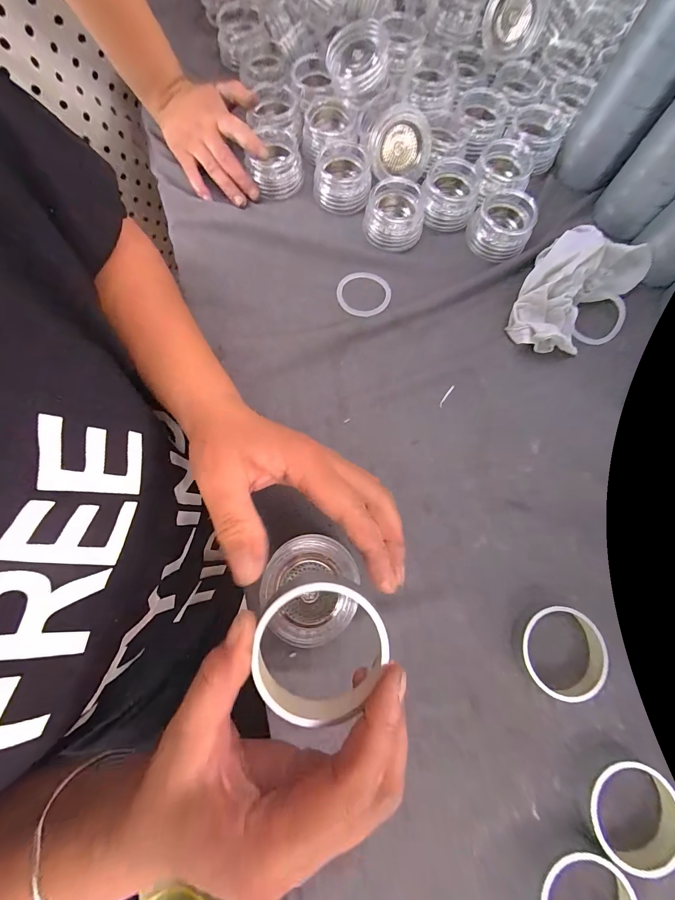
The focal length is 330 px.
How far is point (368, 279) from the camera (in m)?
0.335
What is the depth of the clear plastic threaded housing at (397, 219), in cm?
34.7
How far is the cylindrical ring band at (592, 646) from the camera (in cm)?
25.6
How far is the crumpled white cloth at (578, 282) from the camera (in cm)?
31.5
